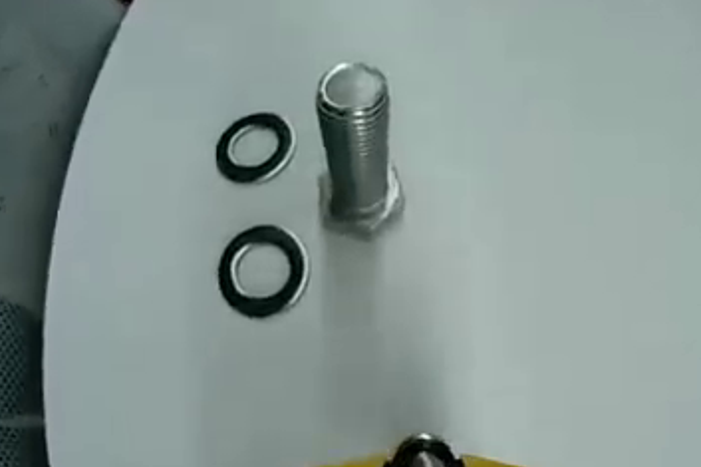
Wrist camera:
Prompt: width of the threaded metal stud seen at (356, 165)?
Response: ~1.8 cm.

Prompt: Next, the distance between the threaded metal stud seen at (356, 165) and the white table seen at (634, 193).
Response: ~13.2 cm.

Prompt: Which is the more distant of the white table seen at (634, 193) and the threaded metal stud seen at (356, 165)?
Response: The white table.

